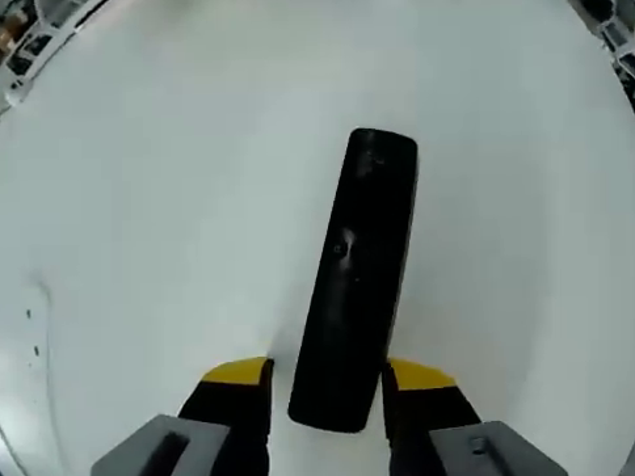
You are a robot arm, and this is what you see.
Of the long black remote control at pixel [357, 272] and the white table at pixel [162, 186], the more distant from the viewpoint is the white table.
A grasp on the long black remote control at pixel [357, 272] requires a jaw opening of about 3.8 cm.
